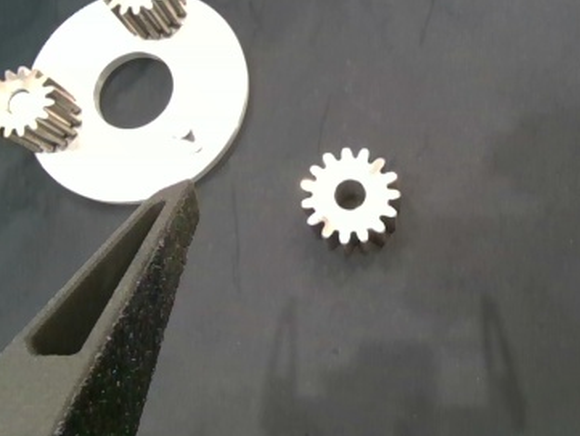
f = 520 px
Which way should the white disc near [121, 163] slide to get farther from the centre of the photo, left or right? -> left
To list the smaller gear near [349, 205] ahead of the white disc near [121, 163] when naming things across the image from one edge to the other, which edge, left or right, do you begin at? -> right
